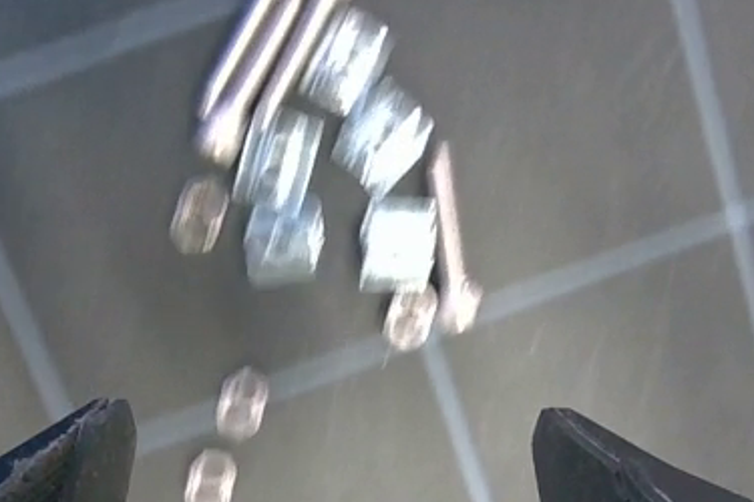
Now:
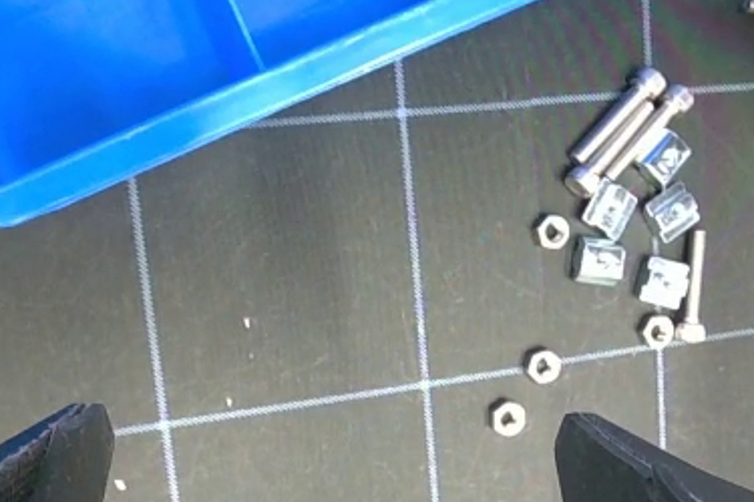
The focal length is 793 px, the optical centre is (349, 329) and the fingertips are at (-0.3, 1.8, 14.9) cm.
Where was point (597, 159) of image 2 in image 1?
[230, 100]
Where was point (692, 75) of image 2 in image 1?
out of view
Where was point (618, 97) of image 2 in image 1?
[242, 6]
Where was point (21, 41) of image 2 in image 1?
out of view
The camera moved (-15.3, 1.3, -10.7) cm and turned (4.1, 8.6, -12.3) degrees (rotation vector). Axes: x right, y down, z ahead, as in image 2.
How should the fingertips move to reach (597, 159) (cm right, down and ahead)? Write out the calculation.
Same point in image 1: (230, 100)
Lens distortion: small
Without the rotation = (230, 100) rotated by (-4.1, -8.6, 12.3) degrees = (156, 121)
Shift in x = 156 - 597 = -441 px
Pixels from centre = 156 - 349 = -193 px
Depth = (focal length * move right - pixels from centre * move ahead) / shift = (793 * (-15.3) - (-193) * (-10.7)) / (-441) = (-12132.9 - 2065.1) / (-441) = -14198 / (-441) = 32.2 cm
Right of the camera = (x - centre x) * depth / focal length = (597 - 349) * 32.2 / 793 = 10.1 cm
Down from the camera = (y - centre y) * depth / focal length = (159 - 329) * 32.2 / 793 = -6.9 cm
From the fingertips = (right, down, depth) - fingertips = (10.1, -6.9, 32.2) - (-0.3, 1.8, 14.9) = (10.4, -8.7, 17.3) cm
Is that point where the fingertips would close? no
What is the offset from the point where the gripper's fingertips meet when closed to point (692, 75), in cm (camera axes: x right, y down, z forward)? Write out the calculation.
Same point in image 1: out of view, so can't triangulate
Depth: about 33.3 cm
Right of the camera: about 14.6 cm
Down from the camera: about -10.8 cm
From the fingertips = (right, down, depth) - fingertips = (14.6, -10.8, 33.3) - (-0.3, 1.8, 14.9) = (14.9, -12.6, 18.4) cm
Is that point where the fingertips would close? no
